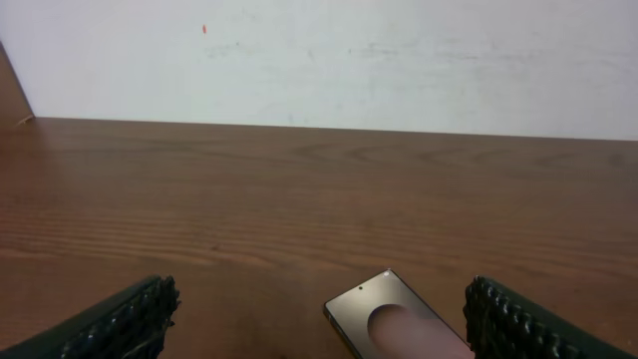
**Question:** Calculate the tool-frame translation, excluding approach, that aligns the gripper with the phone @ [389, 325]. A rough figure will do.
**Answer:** Right 5 cm and down 15 cm.

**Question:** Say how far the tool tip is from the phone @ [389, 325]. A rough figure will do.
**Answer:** 19 cm.

